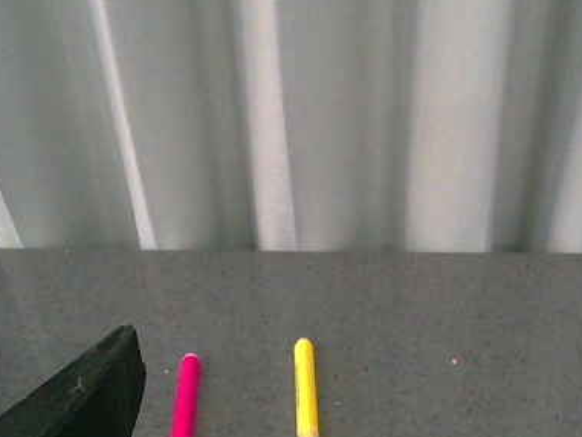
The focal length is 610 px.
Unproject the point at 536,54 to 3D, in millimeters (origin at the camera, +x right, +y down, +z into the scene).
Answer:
(233, -155, 557)

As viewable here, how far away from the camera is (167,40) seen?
0.566 metres

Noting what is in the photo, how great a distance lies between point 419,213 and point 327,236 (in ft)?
0.331

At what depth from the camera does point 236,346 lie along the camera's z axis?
0.531 metres

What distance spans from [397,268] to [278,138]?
0.180 meters

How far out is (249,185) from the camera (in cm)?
64.6

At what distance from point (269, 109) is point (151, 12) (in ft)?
0.438

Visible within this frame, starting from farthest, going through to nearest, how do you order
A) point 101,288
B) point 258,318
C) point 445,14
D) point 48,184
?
point 48,184, point 101,288, point 258,318, point 445,14

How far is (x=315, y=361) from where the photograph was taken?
50.6 cm

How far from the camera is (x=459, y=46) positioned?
523 millimetres

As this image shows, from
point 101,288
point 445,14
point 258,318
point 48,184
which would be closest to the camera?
point 445,14

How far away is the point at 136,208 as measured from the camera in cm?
64.9

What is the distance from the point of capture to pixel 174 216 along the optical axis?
0.660 metres

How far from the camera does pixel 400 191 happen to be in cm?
64.0

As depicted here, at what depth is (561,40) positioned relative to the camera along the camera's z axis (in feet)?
1.801

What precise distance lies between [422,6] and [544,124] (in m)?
0.184

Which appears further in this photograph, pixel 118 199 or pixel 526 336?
pixel 118 199

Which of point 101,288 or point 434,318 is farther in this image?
point 101,288

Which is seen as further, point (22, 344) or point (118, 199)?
point (118, 199)

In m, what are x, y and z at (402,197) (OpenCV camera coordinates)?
(0.119, -0.022, 0.642)

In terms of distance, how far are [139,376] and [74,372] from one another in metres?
0.017

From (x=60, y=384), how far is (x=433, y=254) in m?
0.583

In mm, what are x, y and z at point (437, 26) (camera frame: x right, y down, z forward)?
(129, -168, 523)
